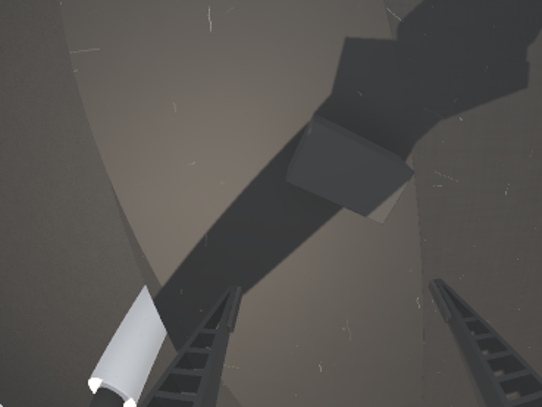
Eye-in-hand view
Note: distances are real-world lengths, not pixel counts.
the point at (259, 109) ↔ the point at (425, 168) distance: 142 millimetres.
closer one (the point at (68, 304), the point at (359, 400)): The point at (359, 400).
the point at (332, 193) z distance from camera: 209 millimetres.
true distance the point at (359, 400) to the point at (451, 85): 407 millimetres.
